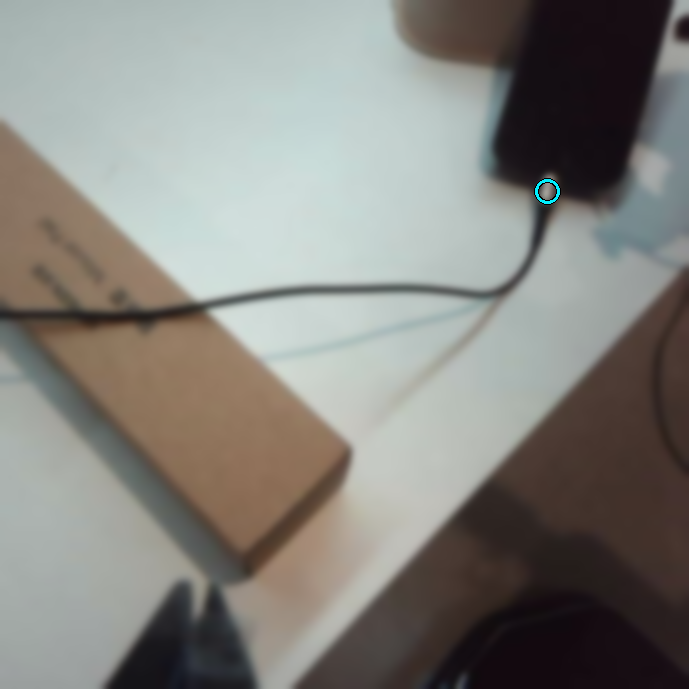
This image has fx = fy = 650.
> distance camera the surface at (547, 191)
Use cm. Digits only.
39.8
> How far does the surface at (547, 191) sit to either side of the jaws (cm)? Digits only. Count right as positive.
17.9
